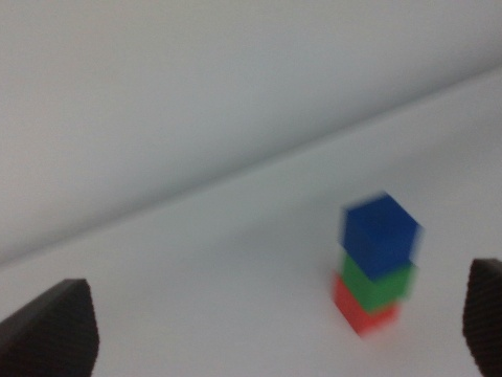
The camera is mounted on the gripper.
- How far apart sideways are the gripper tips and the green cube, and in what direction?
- Right by 0.108 m.
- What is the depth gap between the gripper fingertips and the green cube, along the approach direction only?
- About 0.280 m.
